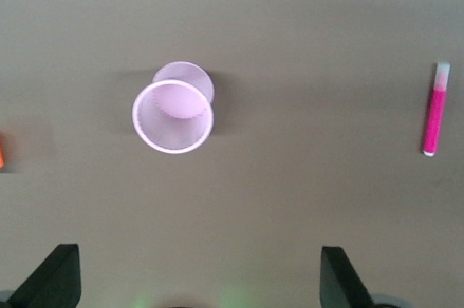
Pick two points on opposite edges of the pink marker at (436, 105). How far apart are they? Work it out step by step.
True size ≈ 13.3 cm
Edges: (428, 156), (443, 62)
Size in pixels = √((443 − 428)² + (156 − 62)²) = 95 px
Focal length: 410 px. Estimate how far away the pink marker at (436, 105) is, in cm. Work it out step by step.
Distance from the camera = focal length × true size ÷ size in pixels = 410 × 13.3 ÷ 95 = 57.4 cm
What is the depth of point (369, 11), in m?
0.51
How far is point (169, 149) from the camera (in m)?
0.49
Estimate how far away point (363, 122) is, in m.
0.57
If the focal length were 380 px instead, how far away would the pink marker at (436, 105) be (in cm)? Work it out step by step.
Distance from the camera = focal length × true size ÷ size in pixels = 380 × 13.3 ÷ 95 = 53.2 cm
